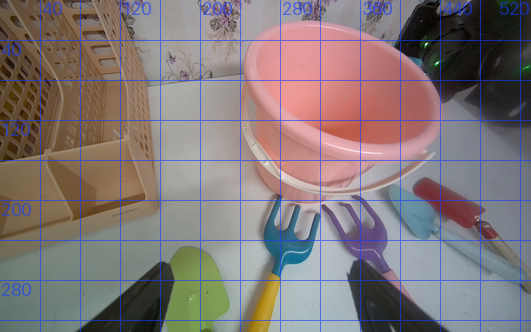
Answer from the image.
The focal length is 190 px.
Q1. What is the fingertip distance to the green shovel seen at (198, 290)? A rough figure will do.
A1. 7 inches

